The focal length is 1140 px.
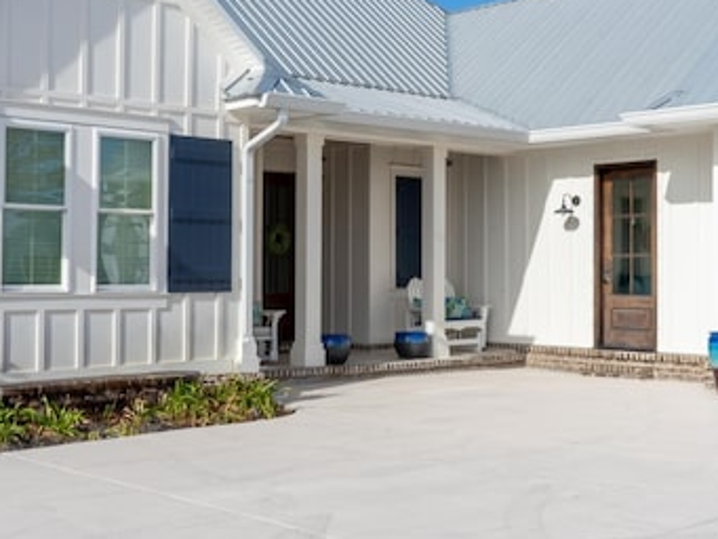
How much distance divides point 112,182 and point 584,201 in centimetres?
670

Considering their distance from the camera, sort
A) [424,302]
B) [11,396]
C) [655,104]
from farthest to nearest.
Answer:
[424,302] > [655,104] > [11,396]

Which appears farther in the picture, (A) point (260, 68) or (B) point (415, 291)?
(B) point (415, 291)

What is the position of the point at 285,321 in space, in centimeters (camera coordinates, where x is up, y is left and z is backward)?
(-73, 105, -1624)

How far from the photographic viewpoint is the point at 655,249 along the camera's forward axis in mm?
13963

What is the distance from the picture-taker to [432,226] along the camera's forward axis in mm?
14546

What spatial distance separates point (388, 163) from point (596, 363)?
412cm

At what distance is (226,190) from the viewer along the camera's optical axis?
1145cm

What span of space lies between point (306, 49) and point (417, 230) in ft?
10.6

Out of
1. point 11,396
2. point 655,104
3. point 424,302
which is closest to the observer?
point 11,396

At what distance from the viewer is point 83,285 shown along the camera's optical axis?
1034 centimetres

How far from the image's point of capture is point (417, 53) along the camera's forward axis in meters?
17.0

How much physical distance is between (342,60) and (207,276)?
16.0ft

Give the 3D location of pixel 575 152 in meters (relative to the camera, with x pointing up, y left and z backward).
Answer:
(1.54, -2.86, -14.90)

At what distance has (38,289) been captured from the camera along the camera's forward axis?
33.0 ft

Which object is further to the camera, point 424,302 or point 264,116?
point 424,302

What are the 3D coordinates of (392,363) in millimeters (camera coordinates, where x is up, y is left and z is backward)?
(-1160, -419, -14127)

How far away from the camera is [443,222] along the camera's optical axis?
48.1 ft

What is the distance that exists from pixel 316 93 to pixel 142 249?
107 inches

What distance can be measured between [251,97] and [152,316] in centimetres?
233

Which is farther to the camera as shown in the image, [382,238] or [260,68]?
[382,238]

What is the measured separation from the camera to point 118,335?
1062 centimetres

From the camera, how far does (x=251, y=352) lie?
38.1 ft
